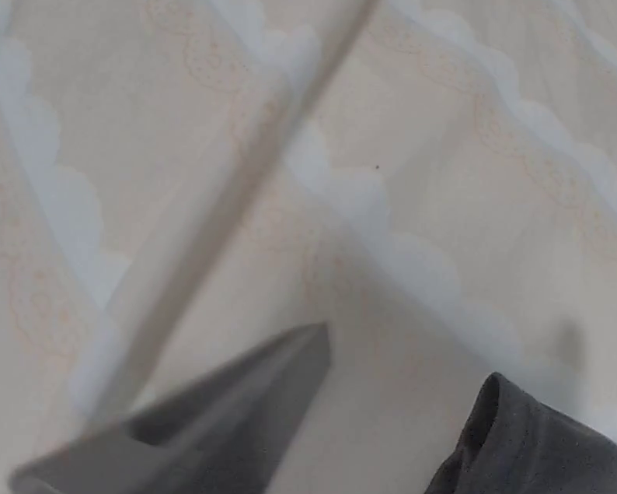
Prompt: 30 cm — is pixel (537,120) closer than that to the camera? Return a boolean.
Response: true

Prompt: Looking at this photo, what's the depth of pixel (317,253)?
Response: 11.6 cm

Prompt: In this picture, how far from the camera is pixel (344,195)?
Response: 12.0 cm

